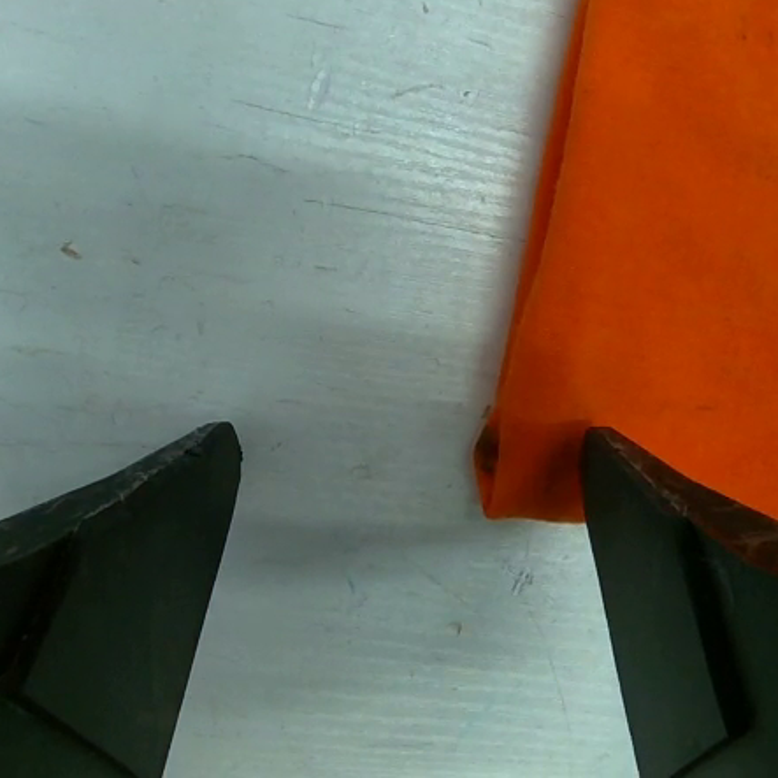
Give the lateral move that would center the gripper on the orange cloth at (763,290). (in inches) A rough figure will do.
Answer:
It comes to 3 inches right.
